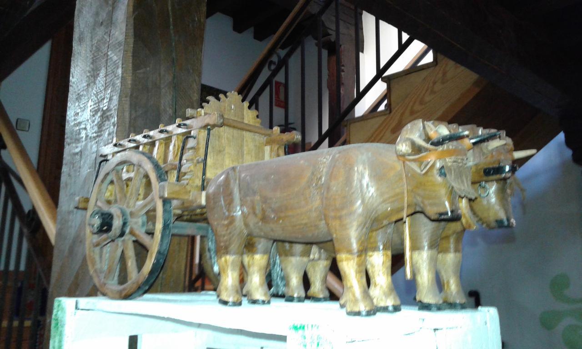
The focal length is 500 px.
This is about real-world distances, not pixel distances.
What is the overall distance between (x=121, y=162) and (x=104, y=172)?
7 centimetres

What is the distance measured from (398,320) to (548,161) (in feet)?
8.10

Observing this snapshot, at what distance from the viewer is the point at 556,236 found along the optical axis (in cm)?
269

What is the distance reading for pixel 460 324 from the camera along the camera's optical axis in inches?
31.1

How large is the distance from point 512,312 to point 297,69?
3115 mm

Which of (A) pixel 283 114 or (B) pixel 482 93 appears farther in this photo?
(A) pixel 283 114

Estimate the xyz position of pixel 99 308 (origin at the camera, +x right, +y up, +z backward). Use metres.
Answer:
(-0.40, -0.28, -1.04)

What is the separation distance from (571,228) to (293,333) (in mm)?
2473

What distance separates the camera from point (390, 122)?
7.56 ft

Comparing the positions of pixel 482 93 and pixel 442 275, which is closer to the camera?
pixel 442 275

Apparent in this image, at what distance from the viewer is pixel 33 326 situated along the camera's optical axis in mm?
1996

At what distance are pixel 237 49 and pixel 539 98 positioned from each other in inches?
136

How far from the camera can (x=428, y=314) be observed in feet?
2.59

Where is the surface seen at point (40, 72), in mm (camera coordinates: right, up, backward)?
(-1781, 728, -3584)

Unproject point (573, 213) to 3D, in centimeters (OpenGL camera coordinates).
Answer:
(148, -21, -265)

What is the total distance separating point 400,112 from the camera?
2270 mm

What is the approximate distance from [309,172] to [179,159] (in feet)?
1.15

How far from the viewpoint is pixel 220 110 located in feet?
4.05

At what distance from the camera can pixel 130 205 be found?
3.82 ft

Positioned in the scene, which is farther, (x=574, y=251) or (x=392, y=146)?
(x=574, y=251)

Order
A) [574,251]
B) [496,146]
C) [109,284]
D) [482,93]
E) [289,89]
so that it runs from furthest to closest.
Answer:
[289,89] → [574,251] → [482,93] → [109,284] → [496,146]

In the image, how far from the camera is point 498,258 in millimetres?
2916

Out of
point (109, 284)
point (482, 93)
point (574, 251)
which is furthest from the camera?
point (574, 251)
